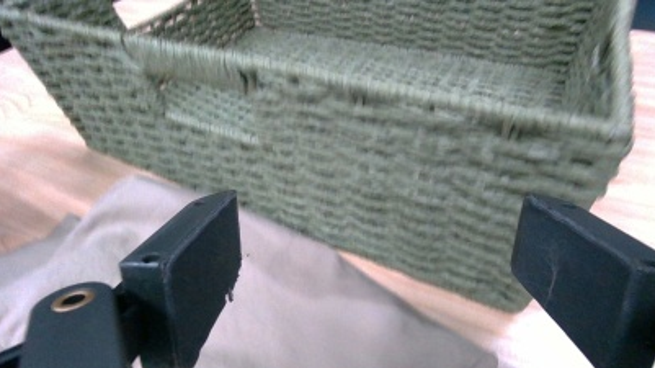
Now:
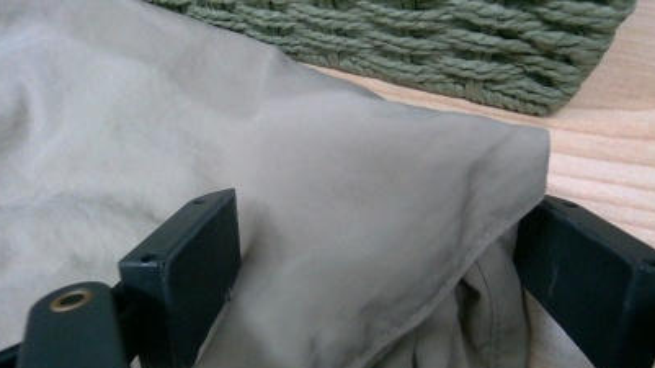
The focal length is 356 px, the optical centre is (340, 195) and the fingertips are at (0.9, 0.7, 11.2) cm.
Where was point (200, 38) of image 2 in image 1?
[284, 238]
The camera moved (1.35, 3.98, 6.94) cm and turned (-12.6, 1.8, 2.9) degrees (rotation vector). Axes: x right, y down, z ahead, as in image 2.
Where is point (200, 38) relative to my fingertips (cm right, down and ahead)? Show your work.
Same point in image 1: (284, 238)
Lens distortion: small
Without the rotation = (284, 238) rotated by (12.6, -1.8, -2.9) degrees = (273, 163)
Shift in y = 163 − 38 = 125 px
Pixels from centre = 163 − 195 = -32 px
Depth = (focal length × move down − pixels from centre × move ahead) / shift = (356 × 3.98 − (-32) × 6.94) / 125 = (1416.88 − (-222.08)) / 125 = 1638.96 / 125 = 13.1 cm
Right of the camera = (x − centre x) × depth / focal length = (200 − 340) × 13.1 / 356 = -5.2 cm
Down from the camera = (y − centre y) × depth / focal length = (38 − 195) × 13.1 / 356 = -5.8 cm
From the fingertips = (right, down, depth) − fingertips = (-5.2, -5.8, 13.1) − (0.9, 0.7, 11.2) = (-6.1, -6.5, 1.9) cm
Would closing now pinch that exact spot? no
